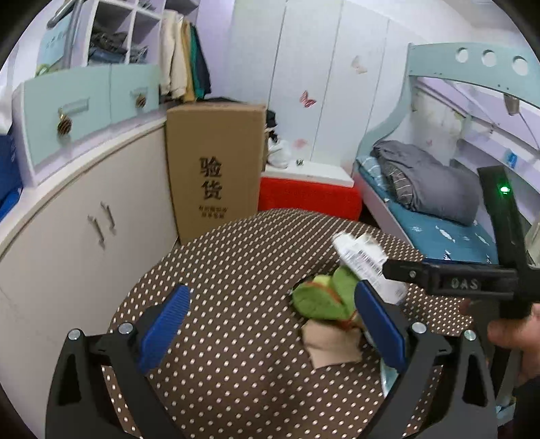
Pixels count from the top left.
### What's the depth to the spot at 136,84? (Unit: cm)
59.3 centimeters

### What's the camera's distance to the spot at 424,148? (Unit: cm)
147.4 centimeters

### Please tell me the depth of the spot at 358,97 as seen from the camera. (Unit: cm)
130.0 centimeters

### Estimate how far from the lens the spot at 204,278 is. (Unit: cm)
25.2 centimeters

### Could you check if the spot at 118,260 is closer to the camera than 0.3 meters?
Nope

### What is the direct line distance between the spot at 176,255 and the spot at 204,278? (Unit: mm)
61 millimeters

